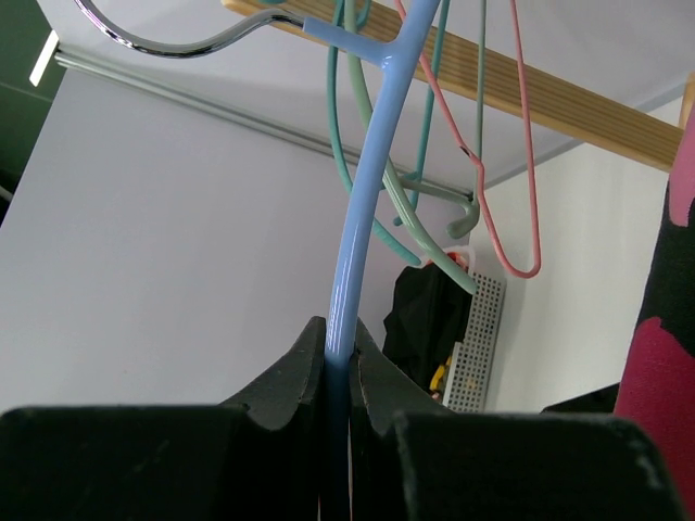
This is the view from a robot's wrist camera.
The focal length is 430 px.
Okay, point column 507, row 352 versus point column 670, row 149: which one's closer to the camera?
point column 670, row 149
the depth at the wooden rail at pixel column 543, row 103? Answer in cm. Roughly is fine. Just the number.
42
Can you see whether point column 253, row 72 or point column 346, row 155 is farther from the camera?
point column 346, row 155
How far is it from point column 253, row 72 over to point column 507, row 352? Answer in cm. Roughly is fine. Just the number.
69
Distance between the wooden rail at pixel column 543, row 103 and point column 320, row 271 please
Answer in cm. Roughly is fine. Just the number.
62
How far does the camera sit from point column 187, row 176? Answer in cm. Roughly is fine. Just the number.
88
